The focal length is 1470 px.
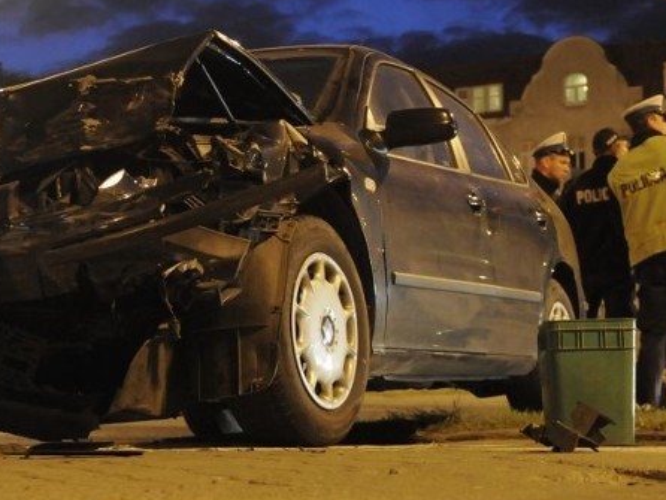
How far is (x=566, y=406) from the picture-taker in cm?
677

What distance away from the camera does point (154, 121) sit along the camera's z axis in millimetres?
5190

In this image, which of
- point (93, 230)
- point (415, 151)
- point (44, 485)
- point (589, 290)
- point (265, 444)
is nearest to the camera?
point (44, 485)

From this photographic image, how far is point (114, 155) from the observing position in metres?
5.22

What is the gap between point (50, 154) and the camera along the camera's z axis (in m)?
5.16

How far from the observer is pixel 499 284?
24.8ft

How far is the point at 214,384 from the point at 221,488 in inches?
58.8

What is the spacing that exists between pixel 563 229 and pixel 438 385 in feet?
4.82

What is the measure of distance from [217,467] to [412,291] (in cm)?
223

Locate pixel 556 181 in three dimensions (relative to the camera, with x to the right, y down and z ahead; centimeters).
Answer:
(165, -51, 1101)

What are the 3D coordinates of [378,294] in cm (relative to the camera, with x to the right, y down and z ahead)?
(19, 19, 633)

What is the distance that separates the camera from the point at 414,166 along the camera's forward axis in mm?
6845

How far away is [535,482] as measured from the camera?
430 centimetres

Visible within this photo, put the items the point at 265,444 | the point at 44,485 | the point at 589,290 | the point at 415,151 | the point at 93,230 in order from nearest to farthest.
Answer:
the point at 44,485 → the point at 93,230 → the point at 265,444 → the point at 415,151 → the point at 589,290

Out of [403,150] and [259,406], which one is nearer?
[259,406]

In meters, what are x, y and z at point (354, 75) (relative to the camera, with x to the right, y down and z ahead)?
(0.10, -0.81, 6.86)

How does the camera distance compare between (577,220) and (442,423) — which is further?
(577,220)

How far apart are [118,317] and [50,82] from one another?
0.92m

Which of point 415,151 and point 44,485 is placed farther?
point 415,151

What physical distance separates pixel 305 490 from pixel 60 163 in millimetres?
1805

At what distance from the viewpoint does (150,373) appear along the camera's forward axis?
207 inches

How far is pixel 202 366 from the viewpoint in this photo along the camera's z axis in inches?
213

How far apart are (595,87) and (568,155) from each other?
149 ft
